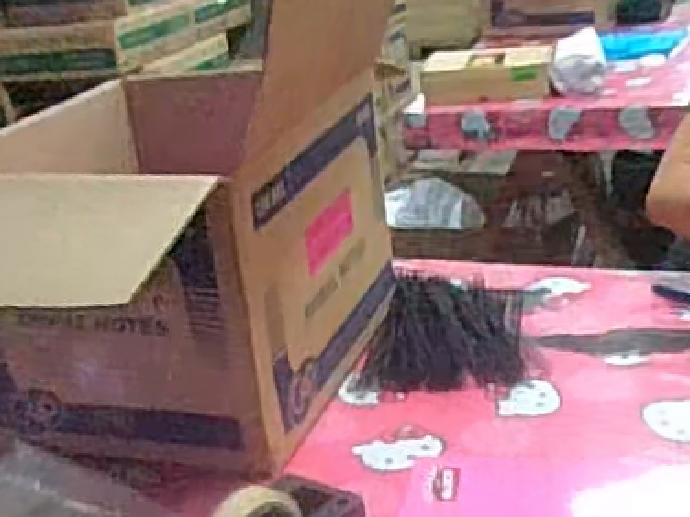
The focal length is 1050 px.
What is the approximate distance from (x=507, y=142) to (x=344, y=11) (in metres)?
1.372

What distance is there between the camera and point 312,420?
1.046 meters

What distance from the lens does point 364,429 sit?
3.435 ft

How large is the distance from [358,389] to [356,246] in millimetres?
172

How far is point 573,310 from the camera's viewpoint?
1.258 metres

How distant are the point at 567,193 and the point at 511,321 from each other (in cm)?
160.3

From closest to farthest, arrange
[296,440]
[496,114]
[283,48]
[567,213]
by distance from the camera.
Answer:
[283,48], [296,440], [496,114], [567,213]

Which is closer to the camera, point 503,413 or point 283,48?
point 283,48

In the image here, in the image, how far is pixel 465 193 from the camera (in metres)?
2.816

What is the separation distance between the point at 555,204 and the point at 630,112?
0.562 metres

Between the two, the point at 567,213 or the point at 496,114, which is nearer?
the point at 496,114

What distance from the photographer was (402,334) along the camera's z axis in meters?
1.182

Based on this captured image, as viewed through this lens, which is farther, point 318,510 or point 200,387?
point 200,387

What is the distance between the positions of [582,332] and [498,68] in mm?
1316

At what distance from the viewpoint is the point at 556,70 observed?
7.666 ft

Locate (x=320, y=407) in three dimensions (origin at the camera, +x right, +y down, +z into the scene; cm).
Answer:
(-2.5, 15.3, 106.6)

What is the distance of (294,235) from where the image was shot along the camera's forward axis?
1.016m

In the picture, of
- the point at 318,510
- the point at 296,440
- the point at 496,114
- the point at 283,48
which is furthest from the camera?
the point at 496,114

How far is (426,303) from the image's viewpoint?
124.2 cm

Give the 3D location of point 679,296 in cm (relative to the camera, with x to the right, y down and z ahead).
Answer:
(40.4, 4.6, 128.8)

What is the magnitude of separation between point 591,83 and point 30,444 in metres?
1.622

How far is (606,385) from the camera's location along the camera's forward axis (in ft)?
3.606

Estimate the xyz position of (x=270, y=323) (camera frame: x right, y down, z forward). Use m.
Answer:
(-0.069, 0.061, 0.972)
